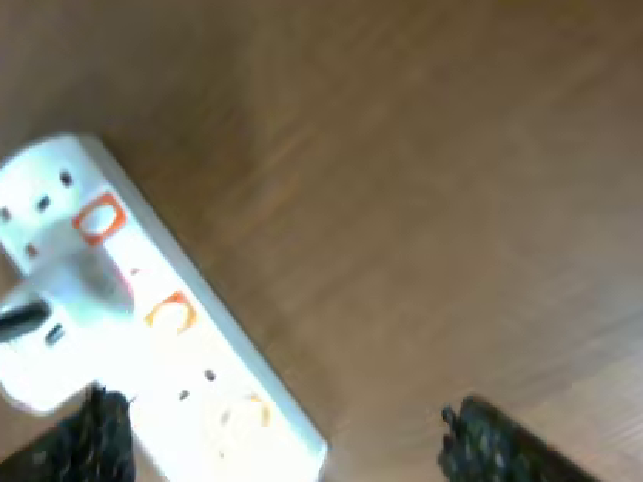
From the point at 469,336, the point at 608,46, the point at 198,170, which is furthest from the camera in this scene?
the point at 198,170

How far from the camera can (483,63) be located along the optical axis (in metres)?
0.193

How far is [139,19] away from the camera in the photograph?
0.748 feet

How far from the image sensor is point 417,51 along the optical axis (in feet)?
0.651

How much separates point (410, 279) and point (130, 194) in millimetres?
131

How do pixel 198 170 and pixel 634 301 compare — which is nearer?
pixel 634 301

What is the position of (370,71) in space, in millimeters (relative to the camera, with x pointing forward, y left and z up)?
(204, -20, 69)

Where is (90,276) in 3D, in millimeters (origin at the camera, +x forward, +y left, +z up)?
(199, 94, -14)

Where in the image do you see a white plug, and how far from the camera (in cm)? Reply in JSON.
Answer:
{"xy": [60, 291], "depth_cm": 19.0}

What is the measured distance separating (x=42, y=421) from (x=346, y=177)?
8.86 inches

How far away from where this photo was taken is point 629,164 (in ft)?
0.610

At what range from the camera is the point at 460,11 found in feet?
0.630

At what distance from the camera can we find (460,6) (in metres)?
0.192

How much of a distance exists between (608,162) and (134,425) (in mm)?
227

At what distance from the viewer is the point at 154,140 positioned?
0.768 feet

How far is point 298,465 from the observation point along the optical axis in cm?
21.7

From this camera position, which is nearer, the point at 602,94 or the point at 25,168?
the point at 602,94

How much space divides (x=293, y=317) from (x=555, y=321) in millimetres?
108
